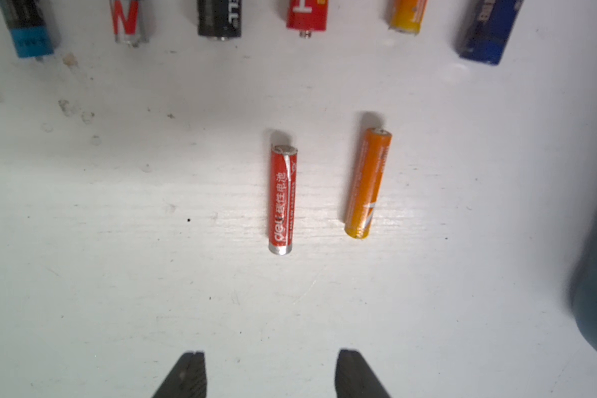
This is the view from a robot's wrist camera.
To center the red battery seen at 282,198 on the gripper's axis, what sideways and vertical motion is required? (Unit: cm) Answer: right 0.3 centimeters; up 2.2 centimeters
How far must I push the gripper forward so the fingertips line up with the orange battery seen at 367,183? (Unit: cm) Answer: 5.6 centimeters
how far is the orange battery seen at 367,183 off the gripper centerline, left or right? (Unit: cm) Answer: right 3.6 centimeters
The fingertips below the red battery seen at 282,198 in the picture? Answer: yes
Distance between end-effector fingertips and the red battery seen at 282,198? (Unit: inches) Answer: 2.2 inches
